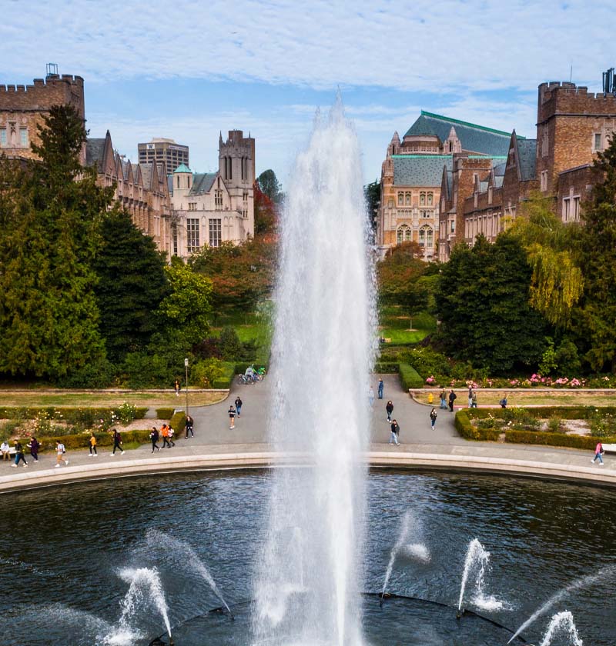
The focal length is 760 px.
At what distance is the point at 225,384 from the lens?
4156 cm

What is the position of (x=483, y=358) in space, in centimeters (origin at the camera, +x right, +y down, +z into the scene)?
(1000, 204, 4325)

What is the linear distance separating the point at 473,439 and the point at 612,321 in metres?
15.3

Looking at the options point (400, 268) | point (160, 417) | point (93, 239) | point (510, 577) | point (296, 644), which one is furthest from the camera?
point (400, 268)

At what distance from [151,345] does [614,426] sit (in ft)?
81.0

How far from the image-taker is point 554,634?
53.0ft

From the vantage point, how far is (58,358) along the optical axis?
4084 cm

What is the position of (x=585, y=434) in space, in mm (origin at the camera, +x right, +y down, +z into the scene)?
(11810, 4734, 32250)

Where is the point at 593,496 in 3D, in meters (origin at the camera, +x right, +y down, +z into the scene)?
(9.34, 5.69, 24.83)

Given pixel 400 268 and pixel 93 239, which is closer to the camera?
pixel 93 239

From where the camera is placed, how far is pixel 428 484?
85.7 ft

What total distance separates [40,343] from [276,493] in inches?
845

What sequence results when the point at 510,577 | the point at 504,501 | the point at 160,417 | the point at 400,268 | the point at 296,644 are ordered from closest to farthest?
the point at 296,644 < the point at 510,577 < the point at 504,501 < the point at 160,417 < the point at 400,268

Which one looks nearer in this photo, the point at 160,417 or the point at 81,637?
the point at 81,637

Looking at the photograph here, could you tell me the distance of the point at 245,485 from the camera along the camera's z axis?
2583cm

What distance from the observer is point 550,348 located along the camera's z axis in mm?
42750

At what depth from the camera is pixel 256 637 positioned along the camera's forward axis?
1606cm

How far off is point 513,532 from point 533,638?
577 centimetres

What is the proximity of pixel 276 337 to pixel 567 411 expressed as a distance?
16697 mm

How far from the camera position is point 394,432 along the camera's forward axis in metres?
30.4

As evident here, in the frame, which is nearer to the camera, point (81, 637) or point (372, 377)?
point (81, 637)

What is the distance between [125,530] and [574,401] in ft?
83.6

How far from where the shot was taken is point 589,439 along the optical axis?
29.9 m
